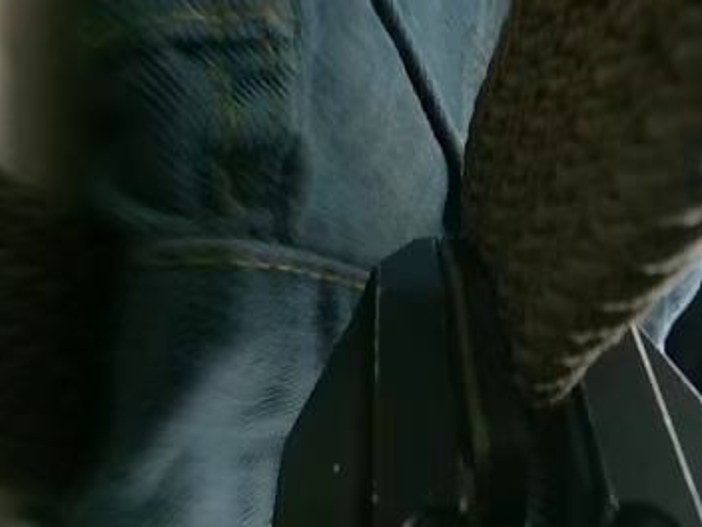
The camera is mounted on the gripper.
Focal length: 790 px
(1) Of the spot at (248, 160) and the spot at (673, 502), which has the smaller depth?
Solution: the spot at (673, 502)
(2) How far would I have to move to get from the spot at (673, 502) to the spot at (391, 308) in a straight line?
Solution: 2.8 centimeters
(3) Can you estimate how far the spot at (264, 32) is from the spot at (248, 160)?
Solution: 1.7 centimeters
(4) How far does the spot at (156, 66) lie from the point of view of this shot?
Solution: 9.5 centimeters
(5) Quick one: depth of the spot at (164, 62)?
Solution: 9.5 centimeters
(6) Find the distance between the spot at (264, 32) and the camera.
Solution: 10.1 centimeters
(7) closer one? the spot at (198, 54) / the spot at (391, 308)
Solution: the spot at (391, 308)
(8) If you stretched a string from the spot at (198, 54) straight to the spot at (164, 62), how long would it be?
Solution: 0.4 centimeters
